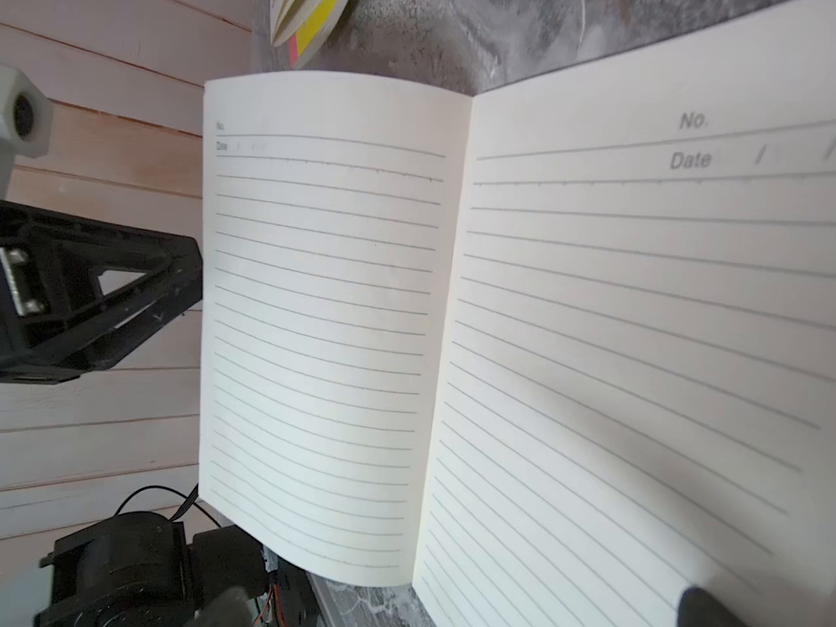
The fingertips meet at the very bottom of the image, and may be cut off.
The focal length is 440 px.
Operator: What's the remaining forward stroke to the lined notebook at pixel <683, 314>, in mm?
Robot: 38
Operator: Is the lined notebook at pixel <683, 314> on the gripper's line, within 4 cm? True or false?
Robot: False
